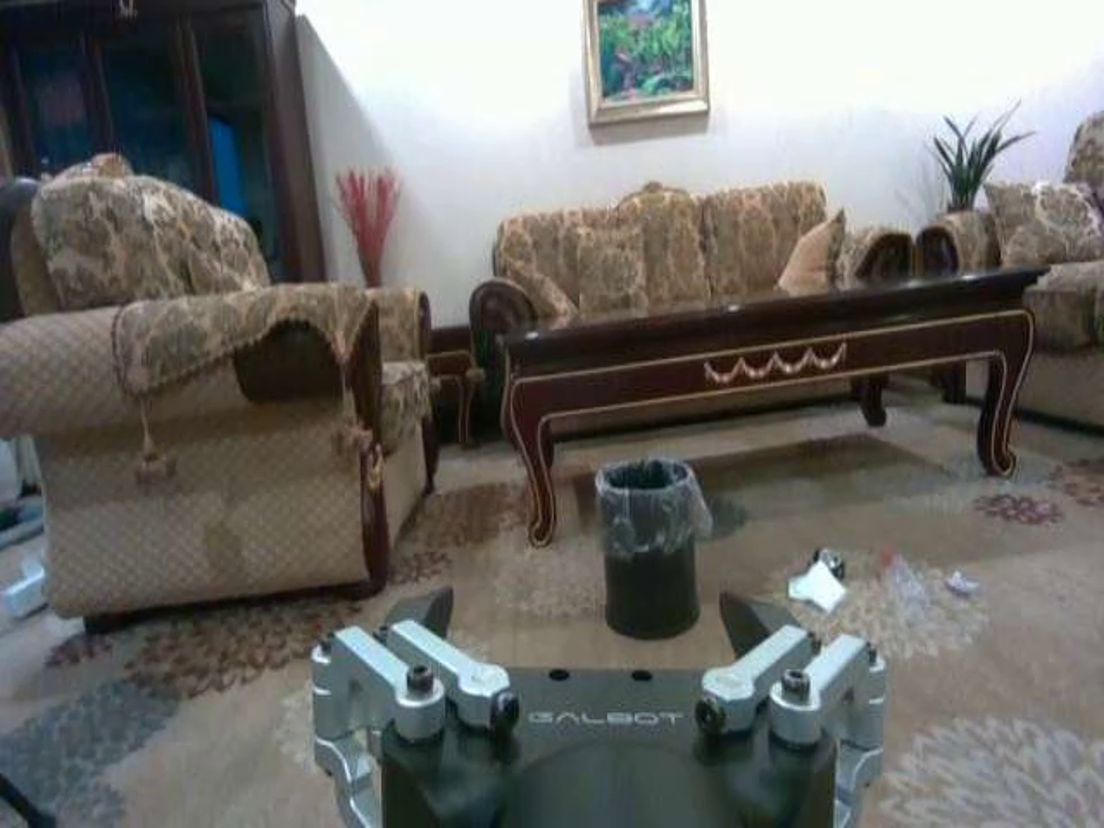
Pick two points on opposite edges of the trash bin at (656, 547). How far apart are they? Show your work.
Real size ≈ 19.7 cm
Endpoints: (604, 552), (694, 545)
Size in pixels = √((694 − 604)² + (552 − 545)²) = 90 px
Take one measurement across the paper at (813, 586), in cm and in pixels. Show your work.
Real size ≈ 10.2 cm
Endpoints: (801, 574), (834, 607)
Size in pixels = √((834 − 801)² + (607 − 574)²) = 47 px
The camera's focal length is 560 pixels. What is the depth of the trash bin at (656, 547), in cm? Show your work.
Depth = focal length × real size / size in pixels = 560 × 19.7 / 90 = 122.6 cm
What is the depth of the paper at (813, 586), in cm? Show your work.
Depth = focal length × real size / size in pixels = 560 × 10.2 / 47 = 121.5 cm
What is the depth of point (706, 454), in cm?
240.1
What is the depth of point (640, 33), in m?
3.487
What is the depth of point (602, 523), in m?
1.249
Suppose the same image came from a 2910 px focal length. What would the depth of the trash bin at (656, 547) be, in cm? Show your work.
Depth = focal length × real size / size in pixels = 2910 × 19.7 / 90 = 637.0 cm
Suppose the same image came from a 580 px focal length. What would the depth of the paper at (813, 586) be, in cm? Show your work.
Depth = focal length × real size / size in pixels = 580 × 10.2 / 47 = 125.9 cm
